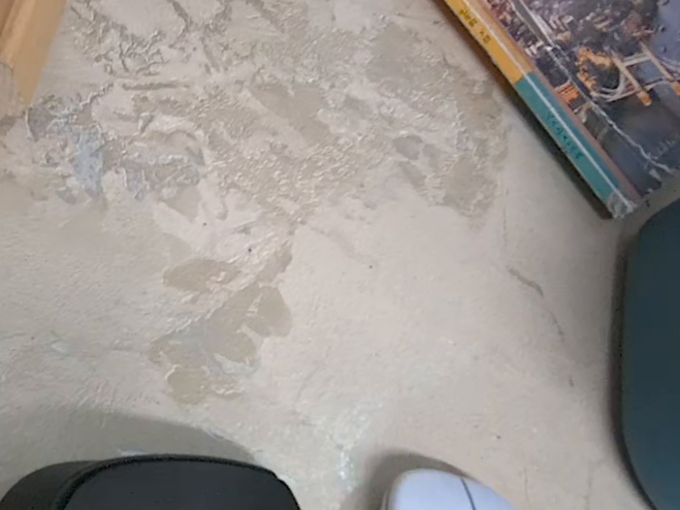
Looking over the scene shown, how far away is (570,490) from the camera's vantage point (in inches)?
11.28

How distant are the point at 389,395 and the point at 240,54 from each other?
139 millimetres

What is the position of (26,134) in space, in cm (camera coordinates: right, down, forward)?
(-10.6, -4.0, 22.4)

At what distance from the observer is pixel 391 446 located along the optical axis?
25.2 centimetres

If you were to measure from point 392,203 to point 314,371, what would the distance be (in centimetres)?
8.1

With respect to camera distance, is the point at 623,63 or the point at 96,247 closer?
the point at 96,247

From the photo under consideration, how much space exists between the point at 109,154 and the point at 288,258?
0.243 ft

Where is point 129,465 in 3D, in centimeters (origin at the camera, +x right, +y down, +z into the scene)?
(-5.4, 5.2, 17.3)

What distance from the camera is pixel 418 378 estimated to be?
0.890 feet

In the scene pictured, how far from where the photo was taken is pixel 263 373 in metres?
0.237

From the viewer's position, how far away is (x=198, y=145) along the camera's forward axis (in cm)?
26.2

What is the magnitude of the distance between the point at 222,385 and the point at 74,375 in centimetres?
5.0

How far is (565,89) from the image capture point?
0.365 meters

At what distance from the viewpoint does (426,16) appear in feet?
1.188

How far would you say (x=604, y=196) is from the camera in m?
0.348

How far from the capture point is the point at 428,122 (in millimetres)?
332

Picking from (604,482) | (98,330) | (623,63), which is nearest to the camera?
(98,330)

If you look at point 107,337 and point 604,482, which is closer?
point 107,337

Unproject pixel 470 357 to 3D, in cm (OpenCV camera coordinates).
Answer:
(4.4, 3.7, 28.8)

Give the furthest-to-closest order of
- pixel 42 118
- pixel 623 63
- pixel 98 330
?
1. pixel 623 63
2. pixel 42 118
3. pixel 98 330

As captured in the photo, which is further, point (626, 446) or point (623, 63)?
point (623, 63)

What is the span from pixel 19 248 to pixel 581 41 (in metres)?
0.284
